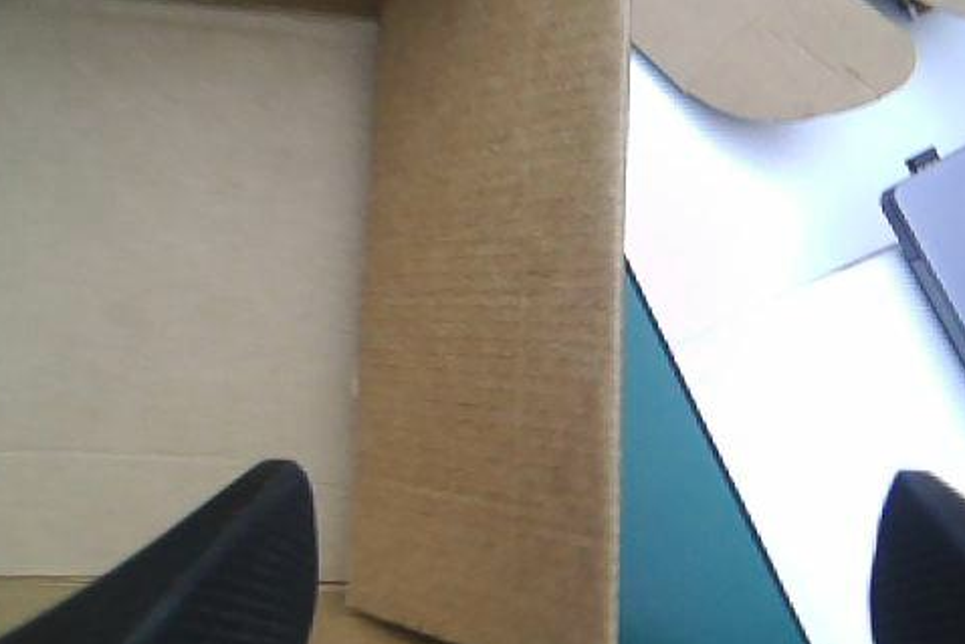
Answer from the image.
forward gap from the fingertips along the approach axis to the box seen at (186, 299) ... 0.198 m
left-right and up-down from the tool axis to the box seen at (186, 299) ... Left: 0.131 m / down: 0.050 m
